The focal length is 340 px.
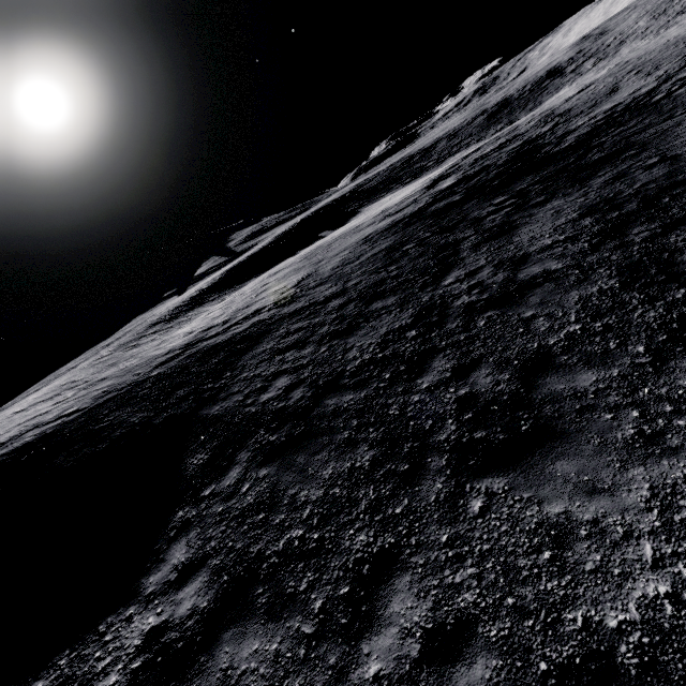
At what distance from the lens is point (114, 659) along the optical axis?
484cm

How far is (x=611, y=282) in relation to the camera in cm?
672

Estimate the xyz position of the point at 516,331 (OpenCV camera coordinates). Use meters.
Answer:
(3.38, -0.22, 6.71)

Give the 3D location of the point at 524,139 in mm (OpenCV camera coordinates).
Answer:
(10395, -11622, 19625)

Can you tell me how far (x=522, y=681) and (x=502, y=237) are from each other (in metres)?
10.3

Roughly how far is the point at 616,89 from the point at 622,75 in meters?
3.24

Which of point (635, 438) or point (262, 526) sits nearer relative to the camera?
point (635, 438)

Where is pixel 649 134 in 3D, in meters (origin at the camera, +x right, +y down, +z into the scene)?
(10.73, -7.31, 12.03)

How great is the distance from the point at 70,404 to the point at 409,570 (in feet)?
51.8

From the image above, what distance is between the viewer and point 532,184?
13.2 meters

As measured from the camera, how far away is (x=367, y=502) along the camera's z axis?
16.8 ft

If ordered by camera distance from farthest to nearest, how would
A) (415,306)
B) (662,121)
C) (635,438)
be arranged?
(662,121)
(415,306)
(635,438)

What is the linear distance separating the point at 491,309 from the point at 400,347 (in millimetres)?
2191

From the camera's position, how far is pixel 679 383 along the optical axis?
4520 millimetres

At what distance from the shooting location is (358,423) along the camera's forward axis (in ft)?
21.2

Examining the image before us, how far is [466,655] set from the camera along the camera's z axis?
10.9ft

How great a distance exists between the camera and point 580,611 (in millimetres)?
3217

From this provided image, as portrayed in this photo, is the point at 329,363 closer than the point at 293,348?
Yes

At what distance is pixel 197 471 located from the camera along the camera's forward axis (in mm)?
7641

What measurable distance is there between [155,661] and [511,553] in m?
4.80

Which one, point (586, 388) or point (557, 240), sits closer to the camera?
point (586, 388)

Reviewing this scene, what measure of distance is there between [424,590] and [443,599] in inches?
8.7

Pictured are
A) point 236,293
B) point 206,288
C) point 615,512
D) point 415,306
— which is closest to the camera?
point 615,512
